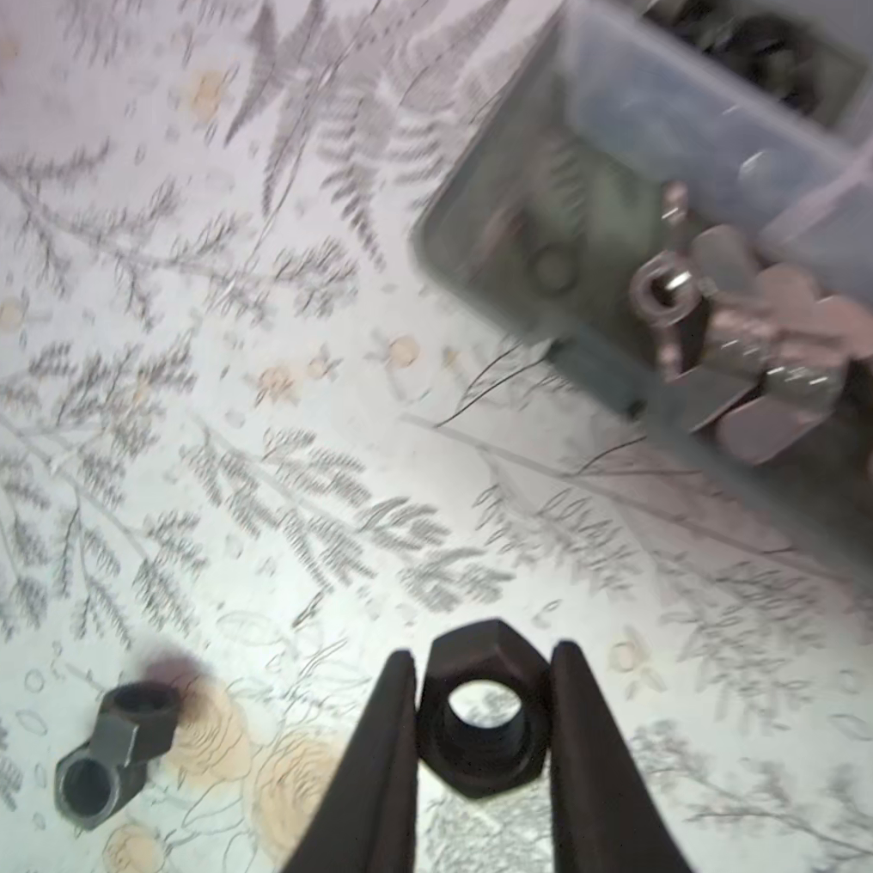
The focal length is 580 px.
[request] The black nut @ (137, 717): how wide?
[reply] I'd put it at 21 mm.
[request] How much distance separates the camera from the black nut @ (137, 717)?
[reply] It's 160 mm away.
